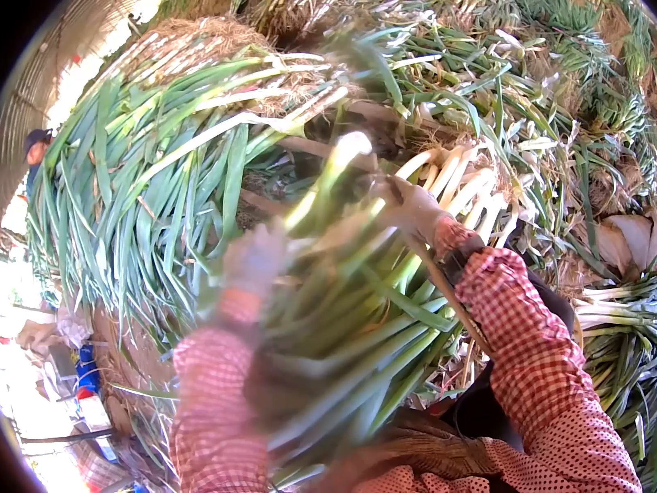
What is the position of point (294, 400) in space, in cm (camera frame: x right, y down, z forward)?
(-6.4, 25.3, 36.2)

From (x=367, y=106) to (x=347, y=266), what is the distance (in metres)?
0.464

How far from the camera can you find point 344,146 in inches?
19.72

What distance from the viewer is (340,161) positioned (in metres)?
0.492

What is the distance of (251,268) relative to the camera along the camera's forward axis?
35.0 cm

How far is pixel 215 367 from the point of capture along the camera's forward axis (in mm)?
258

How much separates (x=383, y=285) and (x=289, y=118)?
18.65 inches

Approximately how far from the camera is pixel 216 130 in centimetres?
50.6

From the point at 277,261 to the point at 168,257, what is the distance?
1.066ft

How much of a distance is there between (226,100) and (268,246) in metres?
0.395

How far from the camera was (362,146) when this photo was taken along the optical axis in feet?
1.712

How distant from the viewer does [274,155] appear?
884 millimetres

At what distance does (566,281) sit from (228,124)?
1.083 m

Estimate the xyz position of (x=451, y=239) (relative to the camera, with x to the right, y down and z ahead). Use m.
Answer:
(0.153, -0.010, 0.289)

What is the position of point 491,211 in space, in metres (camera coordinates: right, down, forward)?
(0.349, -0.083, 0.460)

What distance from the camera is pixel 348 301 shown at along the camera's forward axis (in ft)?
1.375

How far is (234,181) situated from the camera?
0.534 m
